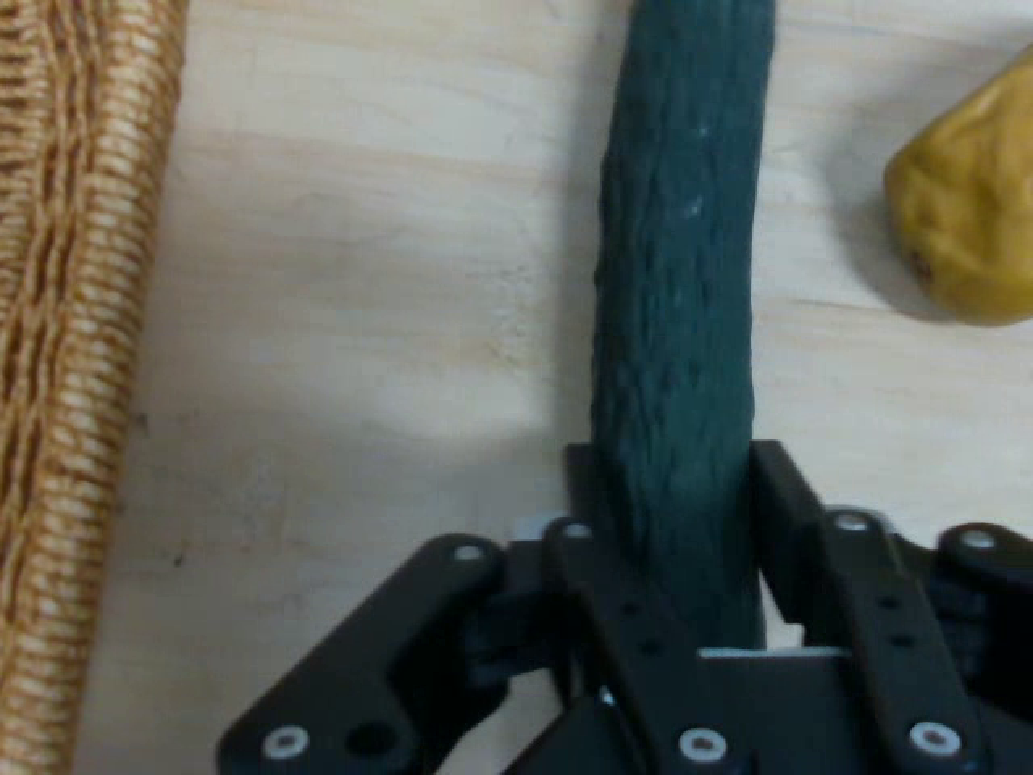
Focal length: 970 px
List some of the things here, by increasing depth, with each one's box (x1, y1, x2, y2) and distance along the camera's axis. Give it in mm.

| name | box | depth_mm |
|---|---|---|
| yellow fruit | [885, 48, 1033, 325] | 209 |
| woven wicker basket | [0, 0, 186, 773] | 218 |

